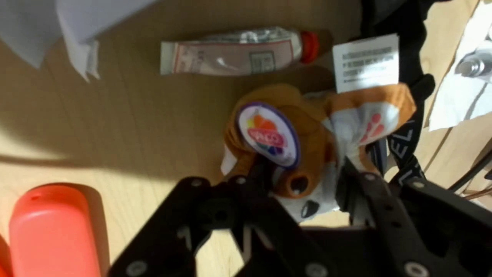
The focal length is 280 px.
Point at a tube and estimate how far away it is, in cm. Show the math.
Location: (238, 53)
Edges: (160, 62), (319, 44)
Size in the image = sqrt((319 - 160)^2 + (62 - 44)^2) = 160 px
True size: about 8.1 cm
Depth = focal length * true size / size in the image = 280 * 8.1 / 160 = 14.2 cm
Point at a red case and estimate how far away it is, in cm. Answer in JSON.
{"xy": [53, 231], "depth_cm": 14.2}
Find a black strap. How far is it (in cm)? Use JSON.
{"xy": [422, 88], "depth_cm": 17.1}
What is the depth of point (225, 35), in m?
0.13
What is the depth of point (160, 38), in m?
0.13
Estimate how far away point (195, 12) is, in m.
0.13
